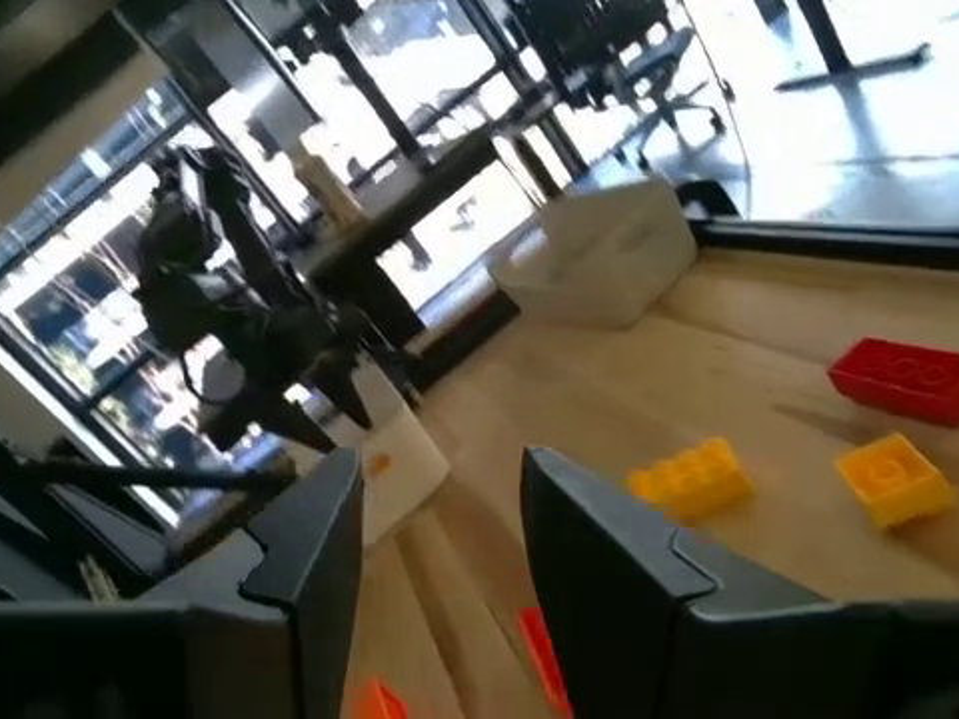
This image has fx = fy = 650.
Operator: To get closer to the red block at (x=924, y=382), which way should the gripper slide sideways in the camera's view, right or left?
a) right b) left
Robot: a
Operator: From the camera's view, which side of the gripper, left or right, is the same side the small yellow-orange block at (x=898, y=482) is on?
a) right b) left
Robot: a
